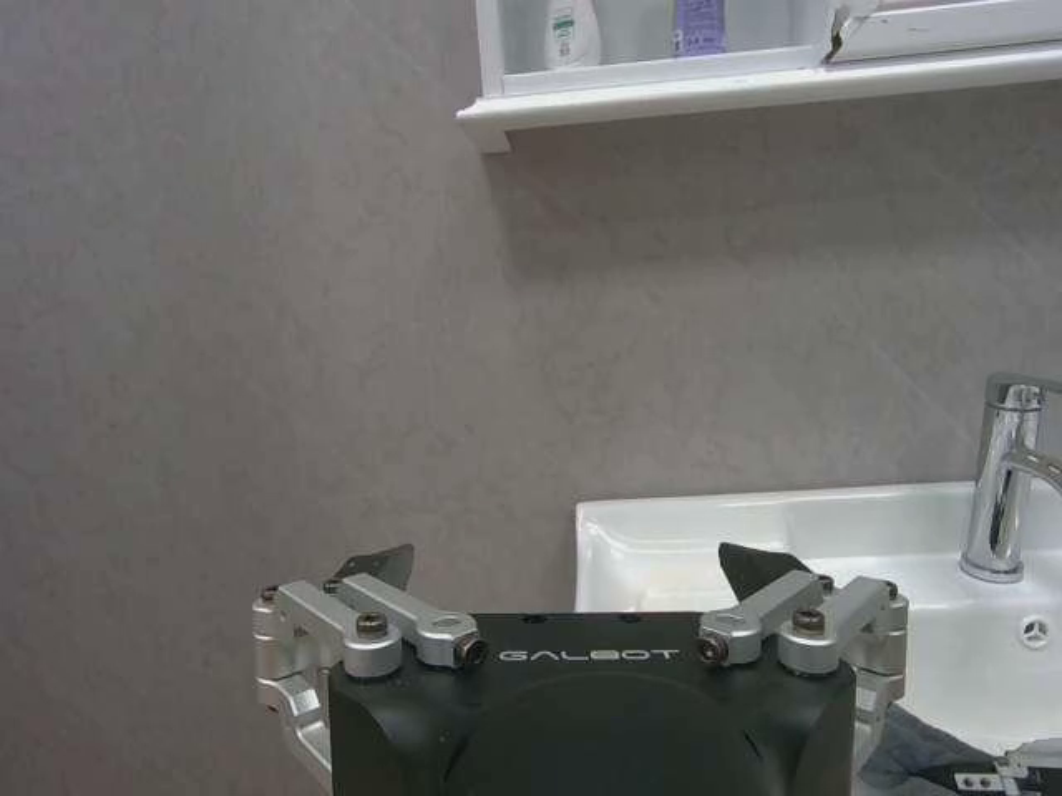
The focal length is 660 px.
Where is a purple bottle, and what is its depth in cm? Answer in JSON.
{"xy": [701, 25], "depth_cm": 53.4}
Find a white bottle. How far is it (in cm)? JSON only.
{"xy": [571, 32], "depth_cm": 53.7}
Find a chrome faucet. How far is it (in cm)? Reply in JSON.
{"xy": [1009, 485], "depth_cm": 58.6}
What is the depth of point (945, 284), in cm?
63.9
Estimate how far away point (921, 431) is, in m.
0.670
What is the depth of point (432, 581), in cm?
74.1
